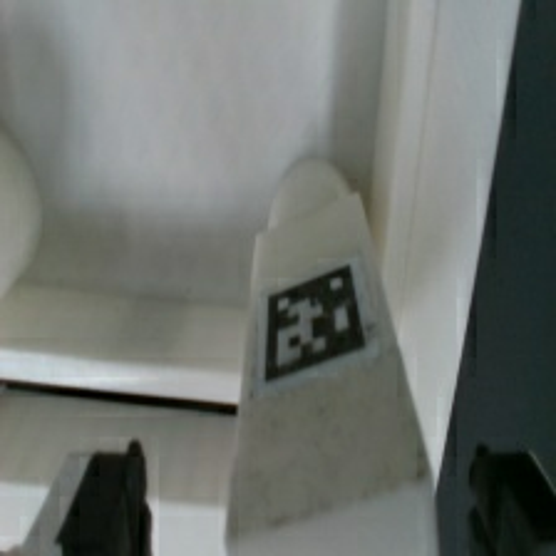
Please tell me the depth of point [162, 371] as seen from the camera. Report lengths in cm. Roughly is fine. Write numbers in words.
fourteen centimetres
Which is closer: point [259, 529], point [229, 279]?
point [259, 529]
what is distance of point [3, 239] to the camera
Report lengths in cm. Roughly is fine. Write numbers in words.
thirteen centimetres
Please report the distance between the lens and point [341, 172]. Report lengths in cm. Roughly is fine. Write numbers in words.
fourteen centimetres
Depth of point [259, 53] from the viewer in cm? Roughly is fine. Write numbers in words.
thirteen centimetres
